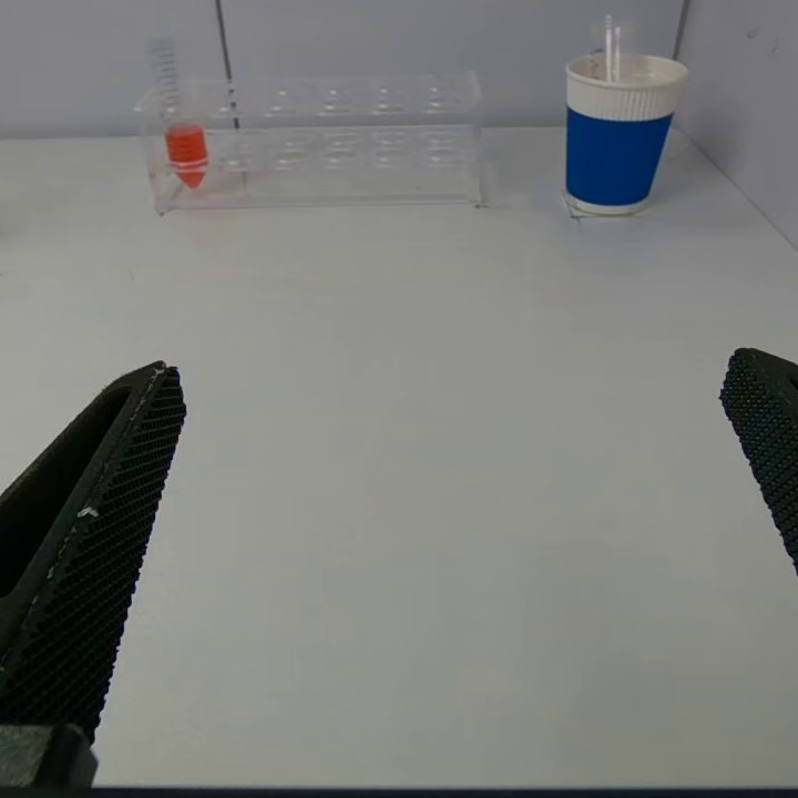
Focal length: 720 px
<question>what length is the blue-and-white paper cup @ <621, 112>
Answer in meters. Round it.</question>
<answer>I'd put the blue-and-white paper cup @ <621, 112> at 0.11 meters.</answer>
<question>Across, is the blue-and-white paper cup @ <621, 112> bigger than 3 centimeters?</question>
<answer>yes</answer>
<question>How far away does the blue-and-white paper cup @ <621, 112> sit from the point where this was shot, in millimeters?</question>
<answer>Estimated at 452 millimeters.</answer>
